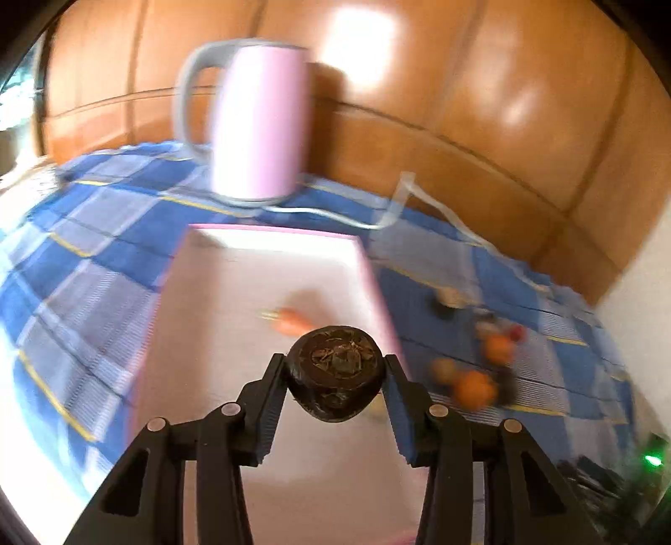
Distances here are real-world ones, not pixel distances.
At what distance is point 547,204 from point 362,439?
0.590 meters

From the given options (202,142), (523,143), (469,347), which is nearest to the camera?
(469,347)

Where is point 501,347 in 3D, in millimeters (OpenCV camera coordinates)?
(191, 63, 242)

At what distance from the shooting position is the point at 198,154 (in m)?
0.285

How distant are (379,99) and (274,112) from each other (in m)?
0.225

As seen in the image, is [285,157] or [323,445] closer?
[323,445]

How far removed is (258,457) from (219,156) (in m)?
0.352

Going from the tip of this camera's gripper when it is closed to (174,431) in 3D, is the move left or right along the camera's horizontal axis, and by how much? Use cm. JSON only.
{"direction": "left", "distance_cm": 5.1}

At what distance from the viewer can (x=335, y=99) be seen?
37.9 cm

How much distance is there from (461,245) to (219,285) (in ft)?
1.322

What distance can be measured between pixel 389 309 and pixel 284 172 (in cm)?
23.8

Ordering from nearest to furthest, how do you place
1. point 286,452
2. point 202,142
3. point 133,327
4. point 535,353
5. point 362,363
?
1. point 362,363
2. point 286,452
3. point 133,327
4. point 535,353
5. point 202,142

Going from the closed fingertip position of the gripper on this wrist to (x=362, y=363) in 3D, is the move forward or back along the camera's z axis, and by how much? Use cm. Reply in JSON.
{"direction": "back", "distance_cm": 3.2}

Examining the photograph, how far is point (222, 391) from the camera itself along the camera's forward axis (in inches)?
6.63

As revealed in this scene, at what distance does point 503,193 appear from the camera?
0.420 m

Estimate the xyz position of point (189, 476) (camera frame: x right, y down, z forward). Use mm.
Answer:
(-91, 116, 113)

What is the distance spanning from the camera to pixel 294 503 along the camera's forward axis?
0.126 metres

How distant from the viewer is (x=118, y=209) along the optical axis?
0.286 metres

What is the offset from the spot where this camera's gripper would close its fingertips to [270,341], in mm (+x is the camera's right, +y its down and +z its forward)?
(-52, 6, 78)

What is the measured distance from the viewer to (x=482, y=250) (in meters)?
0.418

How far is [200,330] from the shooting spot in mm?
197

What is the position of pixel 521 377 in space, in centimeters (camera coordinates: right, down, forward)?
(24.8, 11.3, 25.9)

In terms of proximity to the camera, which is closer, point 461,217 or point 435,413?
point 435,413

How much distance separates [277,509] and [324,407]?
0.341 ft

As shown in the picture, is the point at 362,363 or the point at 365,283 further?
the point at 365,283

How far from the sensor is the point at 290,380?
0.100 metres

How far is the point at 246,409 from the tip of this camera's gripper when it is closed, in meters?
0.063
